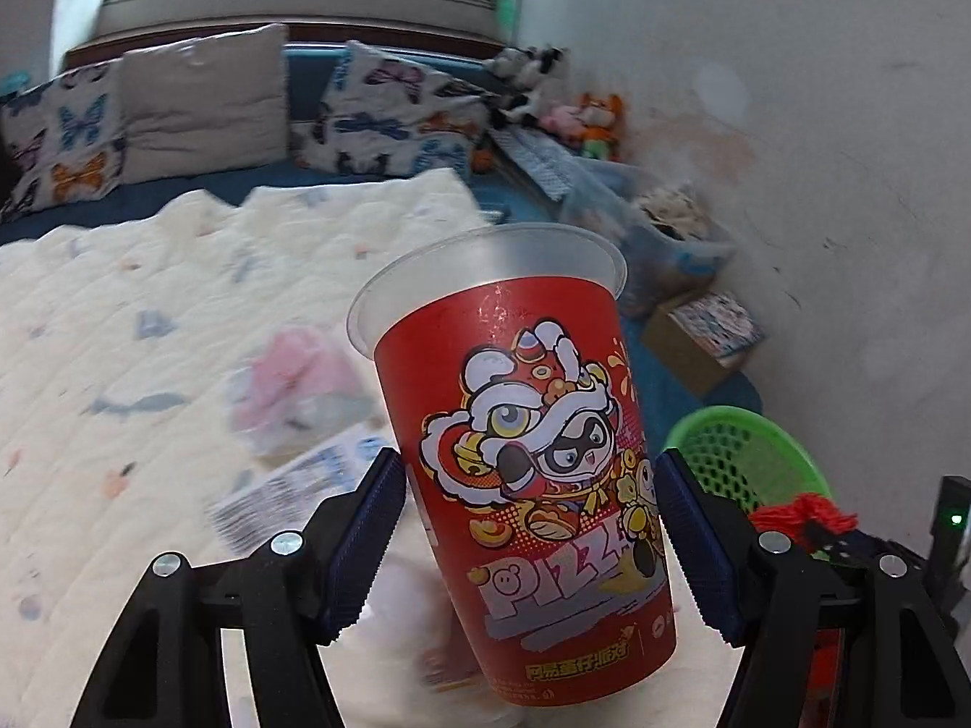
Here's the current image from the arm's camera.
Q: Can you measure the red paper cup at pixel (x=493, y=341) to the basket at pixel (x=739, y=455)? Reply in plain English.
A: I'd say 54.3 centimetres.
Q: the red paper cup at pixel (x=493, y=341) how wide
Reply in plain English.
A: Looks like 5.8 centimetres.
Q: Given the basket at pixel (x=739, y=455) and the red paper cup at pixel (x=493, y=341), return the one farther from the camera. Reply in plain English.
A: That would be the basket.
